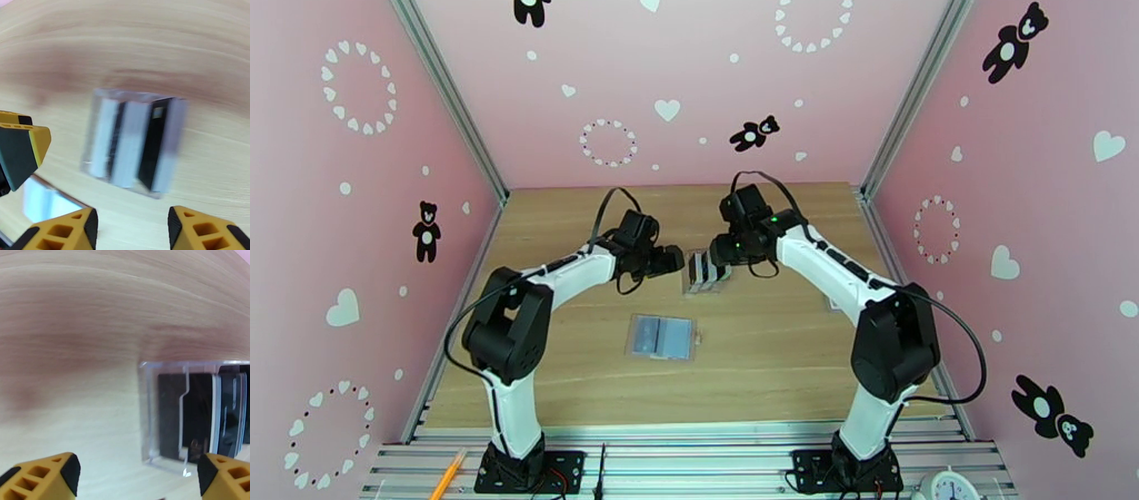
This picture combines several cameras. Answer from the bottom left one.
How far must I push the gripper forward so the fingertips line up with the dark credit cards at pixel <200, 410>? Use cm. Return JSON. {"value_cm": 5.2}
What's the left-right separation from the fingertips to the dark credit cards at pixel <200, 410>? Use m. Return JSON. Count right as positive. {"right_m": 0.053}
